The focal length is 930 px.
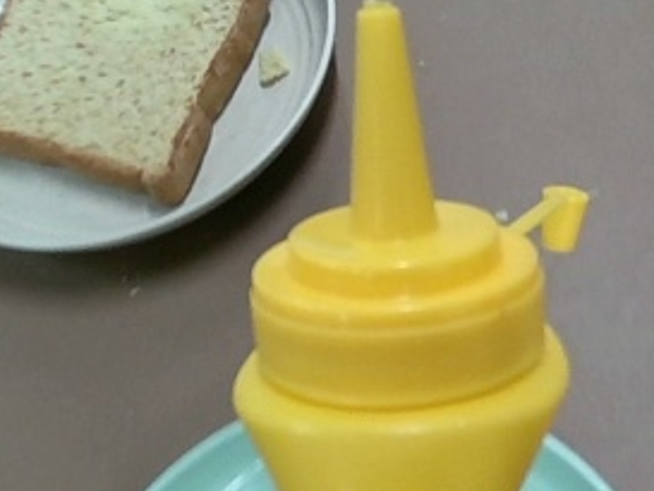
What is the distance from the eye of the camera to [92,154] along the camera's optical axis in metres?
0.397

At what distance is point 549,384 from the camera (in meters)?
0.110

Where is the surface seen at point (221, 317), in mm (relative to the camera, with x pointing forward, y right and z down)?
(374, -40, 29)

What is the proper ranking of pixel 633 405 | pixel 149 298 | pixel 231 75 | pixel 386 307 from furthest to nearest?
pixel 231 75
pixel 149 298
pixel 633 405
pixel 386 307

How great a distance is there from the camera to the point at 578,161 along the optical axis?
37.3 cm

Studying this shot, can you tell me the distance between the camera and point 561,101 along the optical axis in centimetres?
38.8

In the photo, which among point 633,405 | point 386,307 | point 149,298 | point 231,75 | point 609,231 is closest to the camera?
point 386,307

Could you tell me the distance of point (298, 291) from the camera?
0.358 ft

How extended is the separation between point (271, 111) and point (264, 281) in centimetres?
29.7

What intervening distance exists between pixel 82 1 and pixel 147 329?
6.14 inches

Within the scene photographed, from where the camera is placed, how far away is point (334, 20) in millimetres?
398

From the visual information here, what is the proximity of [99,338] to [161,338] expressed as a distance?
0.025 metres

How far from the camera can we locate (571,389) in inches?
12.96

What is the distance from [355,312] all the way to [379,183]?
0.015 meters

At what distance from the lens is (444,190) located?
38.0cm

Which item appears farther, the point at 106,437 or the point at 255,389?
the point at 106,437

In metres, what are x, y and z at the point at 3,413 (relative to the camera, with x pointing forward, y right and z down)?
(0.376, -0.121, 0.065)

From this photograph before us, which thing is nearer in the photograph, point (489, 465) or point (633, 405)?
point (489, 465)

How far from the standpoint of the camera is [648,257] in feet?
1.137

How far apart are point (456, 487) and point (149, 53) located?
0.339m

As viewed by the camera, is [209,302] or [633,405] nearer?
[633,405]

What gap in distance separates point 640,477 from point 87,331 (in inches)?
8.68

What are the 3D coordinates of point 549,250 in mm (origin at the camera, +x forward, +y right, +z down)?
(345, 85, 2)
